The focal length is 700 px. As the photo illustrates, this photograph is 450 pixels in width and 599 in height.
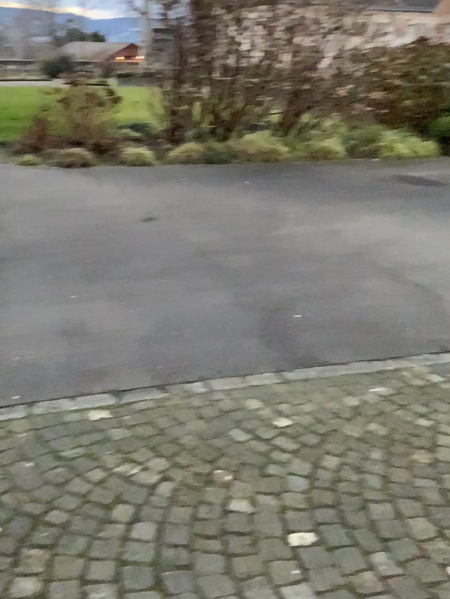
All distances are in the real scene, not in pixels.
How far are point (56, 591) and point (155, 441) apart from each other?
2.80 ft

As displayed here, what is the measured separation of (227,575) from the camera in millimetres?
2132

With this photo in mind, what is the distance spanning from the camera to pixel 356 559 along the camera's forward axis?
2234 mm

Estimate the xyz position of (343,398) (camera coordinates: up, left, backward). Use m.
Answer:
(-0.45, -0.54, -3.24)

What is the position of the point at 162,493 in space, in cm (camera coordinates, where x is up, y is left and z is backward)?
(-68, 22, -248)

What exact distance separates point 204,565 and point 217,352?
5.20ft

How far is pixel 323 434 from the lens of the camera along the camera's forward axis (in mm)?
2925

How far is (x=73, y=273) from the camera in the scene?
4.81 metres

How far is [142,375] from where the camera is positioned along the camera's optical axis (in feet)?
11.0

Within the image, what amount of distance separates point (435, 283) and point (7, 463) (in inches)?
130

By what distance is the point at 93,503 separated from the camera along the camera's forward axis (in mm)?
2411

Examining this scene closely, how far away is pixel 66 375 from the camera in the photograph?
332 centimetres

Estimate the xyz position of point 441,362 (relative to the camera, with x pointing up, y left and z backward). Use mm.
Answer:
(-322, -1114, -3670)

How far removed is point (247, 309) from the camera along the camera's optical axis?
4.29 metres

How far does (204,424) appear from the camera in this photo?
2.95 meters
